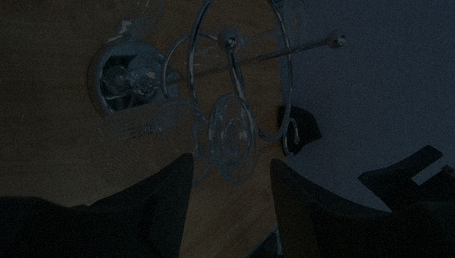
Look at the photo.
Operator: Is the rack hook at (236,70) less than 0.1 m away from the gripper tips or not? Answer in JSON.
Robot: {"answer": true}
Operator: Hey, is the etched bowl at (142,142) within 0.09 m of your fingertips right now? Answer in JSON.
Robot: {"answer": true}
